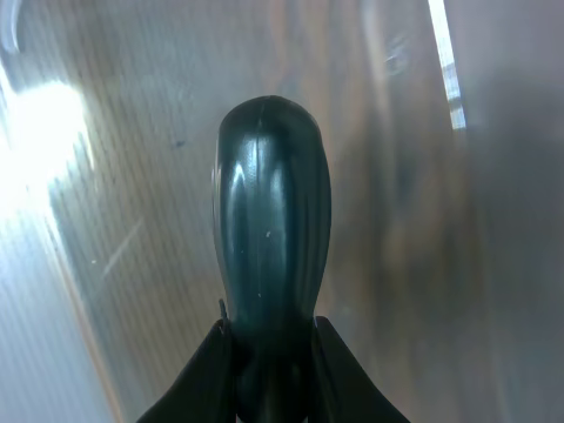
Tell me how much more distant the spot at (138,95) is than the spot at (303,214).
=> My estimate is 63 millimeters.
Tell me how much more distant the spot at (42,200) is than the spot at (295,247).
=> My estimate is 66 millimeters.
From the viewpoint of this shot, is the spot at (394,136) under 290 millimeters away?
=> yes
What is the depth value of the spot at (373,282)?
=> Its depth is about 157 millimeters.
